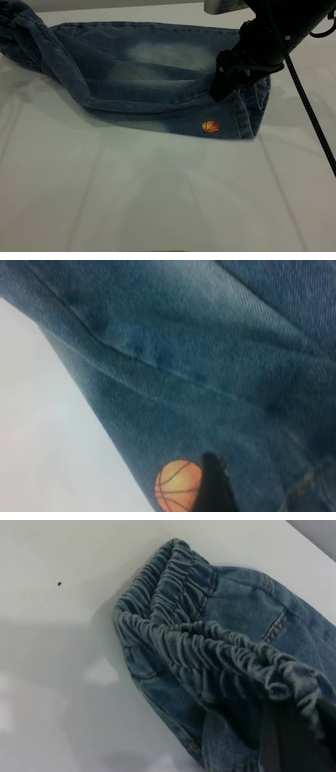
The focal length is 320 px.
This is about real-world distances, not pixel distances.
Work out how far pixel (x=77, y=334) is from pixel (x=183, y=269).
Just about 7.6 cm.
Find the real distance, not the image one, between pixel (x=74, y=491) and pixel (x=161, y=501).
Estimated: 5.7 cm.
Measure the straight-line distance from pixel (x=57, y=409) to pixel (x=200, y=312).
My estimate is 11.0 cm.
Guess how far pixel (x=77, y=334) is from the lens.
I'd say 19.9 cm.
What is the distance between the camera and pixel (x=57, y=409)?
20.9 cm or so.
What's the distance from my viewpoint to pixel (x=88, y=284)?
I'd estimate 19.9 cm.
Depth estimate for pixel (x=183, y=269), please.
19.1 cm from the camera.
